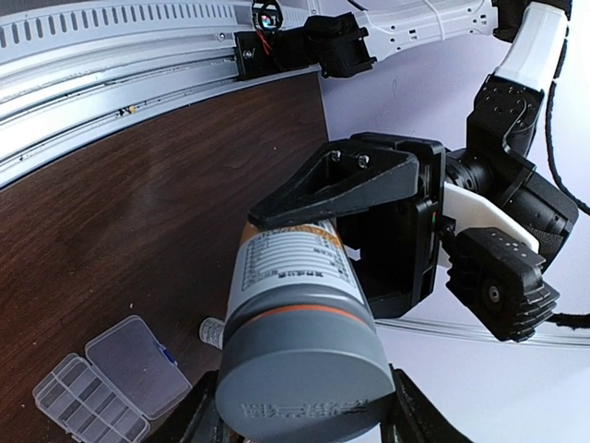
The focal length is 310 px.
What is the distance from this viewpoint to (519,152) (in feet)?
0.696

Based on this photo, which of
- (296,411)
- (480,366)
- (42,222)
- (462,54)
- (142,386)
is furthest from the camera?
(480,366)

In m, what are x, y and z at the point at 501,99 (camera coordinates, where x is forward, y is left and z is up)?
(0.213, -0.172, 0.101)

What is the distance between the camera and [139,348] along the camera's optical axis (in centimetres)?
27.8

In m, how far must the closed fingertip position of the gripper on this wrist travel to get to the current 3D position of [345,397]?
0.024

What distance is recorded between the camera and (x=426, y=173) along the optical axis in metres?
0.157

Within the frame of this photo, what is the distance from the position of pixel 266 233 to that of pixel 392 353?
2.724 ft

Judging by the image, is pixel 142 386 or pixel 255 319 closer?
pixel 255 319

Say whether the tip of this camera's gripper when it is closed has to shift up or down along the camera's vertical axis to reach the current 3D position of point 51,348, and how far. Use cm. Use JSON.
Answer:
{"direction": "down", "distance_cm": 5.6}

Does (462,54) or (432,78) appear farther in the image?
(432,78)

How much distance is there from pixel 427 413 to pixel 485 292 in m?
0.074

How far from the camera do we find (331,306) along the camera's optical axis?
85 mm

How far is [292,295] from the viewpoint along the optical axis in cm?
8.7

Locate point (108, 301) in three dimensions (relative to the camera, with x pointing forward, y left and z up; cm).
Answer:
(24.7, 17.8, -7.7)

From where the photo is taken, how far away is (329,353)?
67 mm

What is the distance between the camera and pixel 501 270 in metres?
0.105

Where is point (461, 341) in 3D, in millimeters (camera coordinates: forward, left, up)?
(788, -476, -361)

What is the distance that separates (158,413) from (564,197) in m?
0.451

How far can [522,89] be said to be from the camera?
0.209 metres

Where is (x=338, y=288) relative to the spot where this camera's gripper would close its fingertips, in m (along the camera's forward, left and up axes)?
(0.000, -0.010, 0.034)

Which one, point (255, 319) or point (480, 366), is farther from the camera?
point (480, 366)

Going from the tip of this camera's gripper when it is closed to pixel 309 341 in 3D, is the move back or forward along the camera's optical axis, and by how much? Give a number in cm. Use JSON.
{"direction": "back", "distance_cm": 2.3}

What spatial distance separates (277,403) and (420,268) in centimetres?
12.3

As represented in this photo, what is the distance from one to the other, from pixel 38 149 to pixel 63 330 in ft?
0.500

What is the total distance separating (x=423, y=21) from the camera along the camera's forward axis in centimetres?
33.0

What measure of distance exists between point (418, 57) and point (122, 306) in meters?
0.645

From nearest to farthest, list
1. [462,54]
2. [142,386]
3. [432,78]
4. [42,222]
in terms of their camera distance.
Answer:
[42,222] < [142,386] < [462,54] < [432,78]
